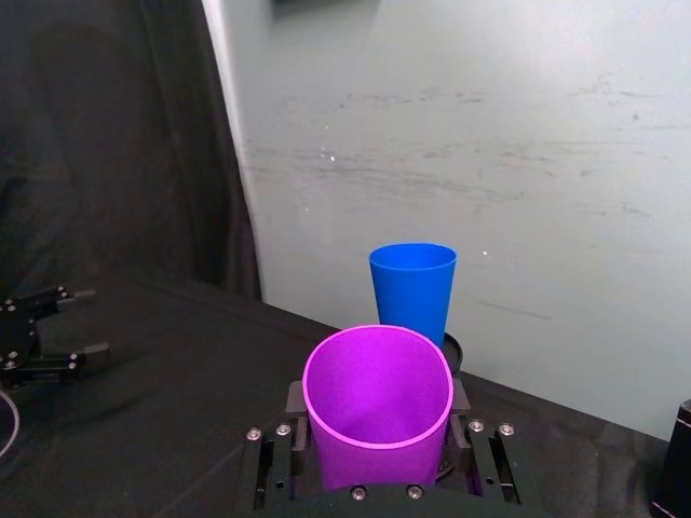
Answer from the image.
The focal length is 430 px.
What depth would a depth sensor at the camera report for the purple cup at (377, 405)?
18 cm.

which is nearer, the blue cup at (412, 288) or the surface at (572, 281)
The blue cup at (412, 288).

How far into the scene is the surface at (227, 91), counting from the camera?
98 cm.

